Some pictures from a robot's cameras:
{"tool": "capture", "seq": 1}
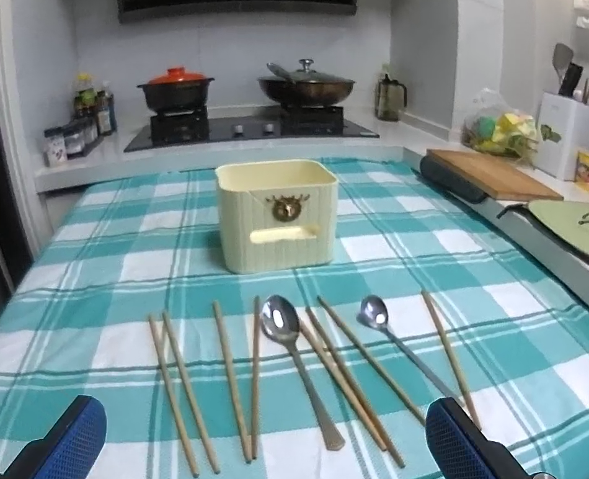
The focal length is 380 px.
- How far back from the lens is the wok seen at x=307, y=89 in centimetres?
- 109.5cm
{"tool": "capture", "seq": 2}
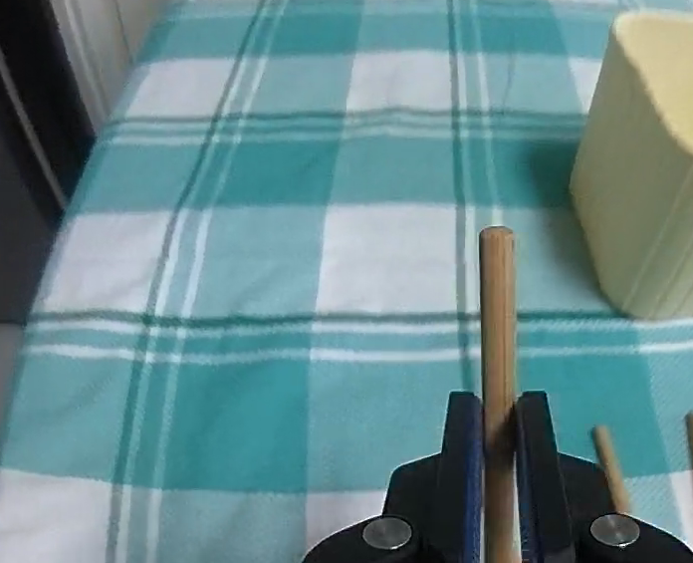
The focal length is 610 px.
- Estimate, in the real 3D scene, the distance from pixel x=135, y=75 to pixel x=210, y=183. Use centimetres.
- 16.3cm
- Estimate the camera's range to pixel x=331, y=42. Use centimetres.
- 48.4cm
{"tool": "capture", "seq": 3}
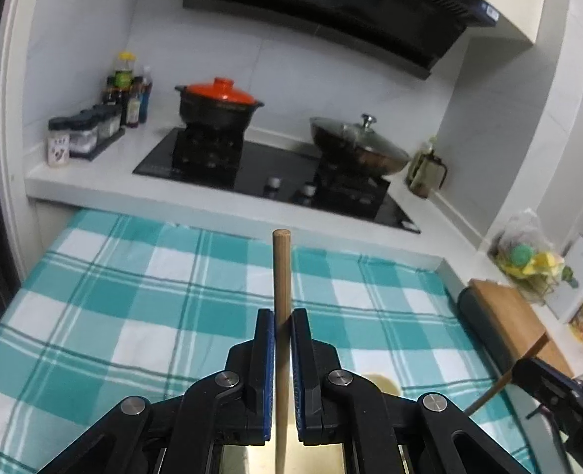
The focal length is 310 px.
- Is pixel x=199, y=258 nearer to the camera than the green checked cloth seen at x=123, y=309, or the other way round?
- the green checked cloth seen at x=123, y=309
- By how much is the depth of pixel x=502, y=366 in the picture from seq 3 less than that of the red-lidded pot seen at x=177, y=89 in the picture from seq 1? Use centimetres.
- 60.7cm
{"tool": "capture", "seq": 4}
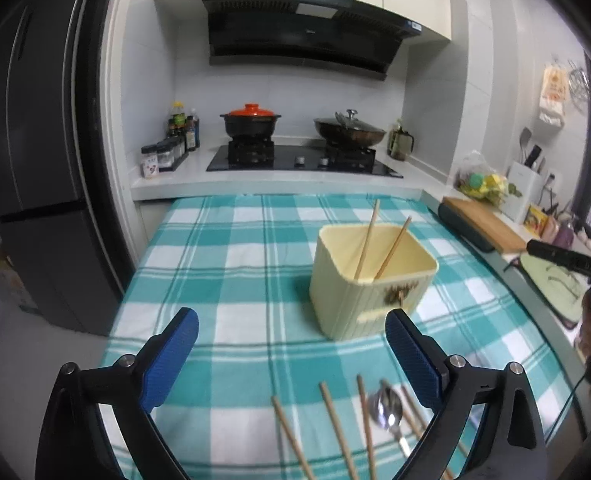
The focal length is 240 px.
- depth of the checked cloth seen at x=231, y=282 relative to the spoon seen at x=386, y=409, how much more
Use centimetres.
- 19.0cm
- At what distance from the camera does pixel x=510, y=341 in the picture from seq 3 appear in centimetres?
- 45.9cm
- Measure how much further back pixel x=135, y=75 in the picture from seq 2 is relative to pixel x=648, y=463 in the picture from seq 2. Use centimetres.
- 21.3cm
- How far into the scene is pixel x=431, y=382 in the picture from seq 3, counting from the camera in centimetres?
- 43.4cm
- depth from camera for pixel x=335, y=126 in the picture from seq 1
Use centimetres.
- 120.4cm
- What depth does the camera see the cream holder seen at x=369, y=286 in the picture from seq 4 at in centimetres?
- 26.0cm
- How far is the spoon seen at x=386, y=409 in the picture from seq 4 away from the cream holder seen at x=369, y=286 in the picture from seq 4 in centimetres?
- 15.8cm
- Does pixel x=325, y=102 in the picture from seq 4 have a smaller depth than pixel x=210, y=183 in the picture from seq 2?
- no
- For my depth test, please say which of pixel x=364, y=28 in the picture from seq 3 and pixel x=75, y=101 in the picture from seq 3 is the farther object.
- pixel x=364, y=28 in the picture from seq 3
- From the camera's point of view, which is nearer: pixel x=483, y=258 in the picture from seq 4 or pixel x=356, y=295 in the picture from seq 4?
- pixel x=356, y=295 in the picture from seq 4
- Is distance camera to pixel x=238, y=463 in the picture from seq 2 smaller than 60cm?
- yes
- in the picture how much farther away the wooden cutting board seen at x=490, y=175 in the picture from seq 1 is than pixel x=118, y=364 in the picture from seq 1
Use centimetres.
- 40.3cm
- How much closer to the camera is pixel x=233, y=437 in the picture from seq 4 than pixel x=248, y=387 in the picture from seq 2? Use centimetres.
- 11.5cm
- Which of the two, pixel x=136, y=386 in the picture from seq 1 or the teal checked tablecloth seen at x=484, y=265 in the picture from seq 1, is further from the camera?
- the teal checked tablecloth seen at x=484, y=265 in the picture from seq 1
